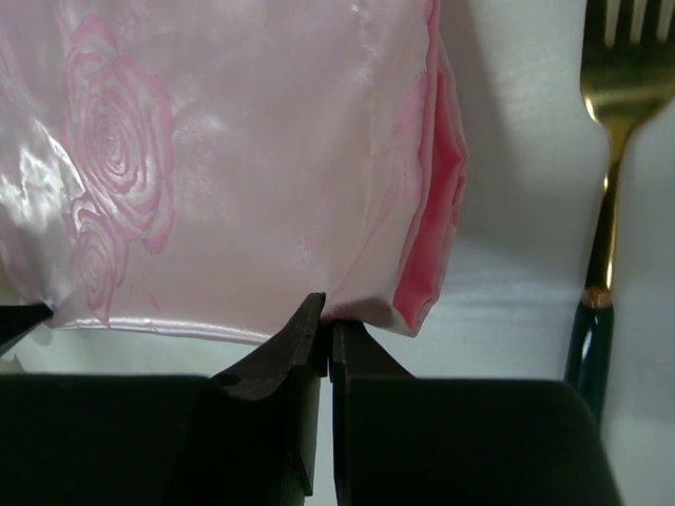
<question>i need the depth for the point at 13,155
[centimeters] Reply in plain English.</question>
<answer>Looking through the camera, the point at 13,155 is about 34.6 centimeters away.</answer>
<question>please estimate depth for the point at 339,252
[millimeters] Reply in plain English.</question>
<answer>The distance from the camera to the point at 339,252 is 182 millimeters.</answer>
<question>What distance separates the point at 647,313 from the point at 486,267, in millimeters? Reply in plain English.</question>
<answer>As the crow flies, the point at 647,313 to the point at 486,267 is 50 millimeters.</answer>
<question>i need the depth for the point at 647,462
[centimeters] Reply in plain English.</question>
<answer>In this image, the depth of the point at 647,462 is roughly 14.5 centimeters.</answer>
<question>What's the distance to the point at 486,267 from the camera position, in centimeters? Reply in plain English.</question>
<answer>The point at 486,267 is at a depth of 15.1 centimeters.</answer>
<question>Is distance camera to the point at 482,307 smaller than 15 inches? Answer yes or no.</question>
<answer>Yes.</answer>
